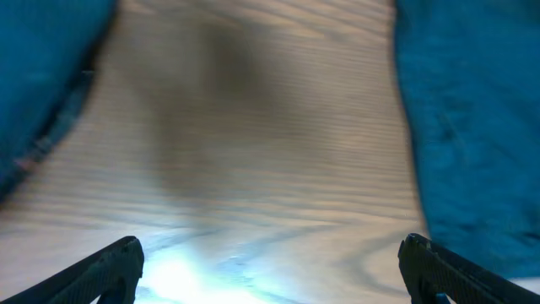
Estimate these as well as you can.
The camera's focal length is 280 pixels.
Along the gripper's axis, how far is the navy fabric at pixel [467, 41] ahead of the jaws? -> Around 10.7 inches forward.
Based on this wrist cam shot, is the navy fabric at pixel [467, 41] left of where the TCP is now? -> No
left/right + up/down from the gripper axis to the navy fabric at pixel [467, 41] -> The gripper should go 9.1 inches right and 1.9 inches up.
